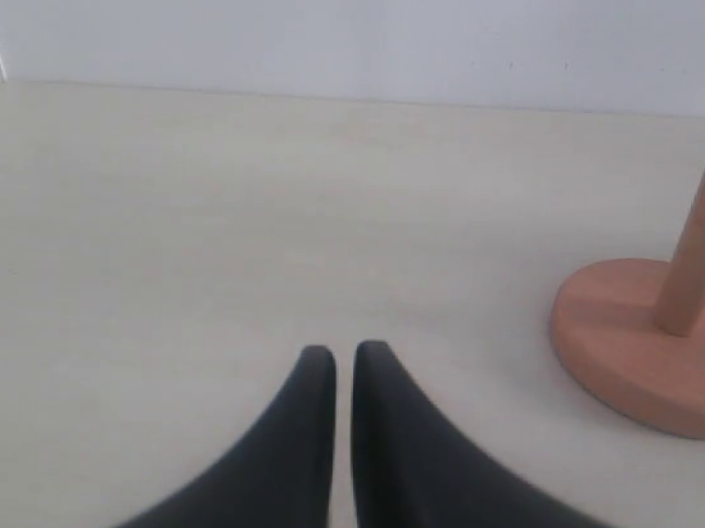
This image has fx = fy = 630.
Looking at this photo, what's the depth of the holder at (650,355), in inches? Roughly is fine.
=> Roughly 14 in from the viewpoint.
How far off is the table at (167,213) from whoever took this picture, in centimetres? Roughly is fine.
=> 50 cm.
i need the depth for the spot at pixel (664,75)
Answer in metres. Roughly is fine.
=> Its depth is about 0.64 m.
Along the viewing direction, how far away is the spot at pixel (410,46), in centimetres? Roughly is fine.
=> Approximately 65 cm.
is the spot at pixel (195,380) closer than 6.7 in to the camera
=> no
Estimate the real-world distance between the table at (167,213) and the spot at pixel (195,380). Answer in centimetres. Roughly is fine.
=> roughly 19 cm
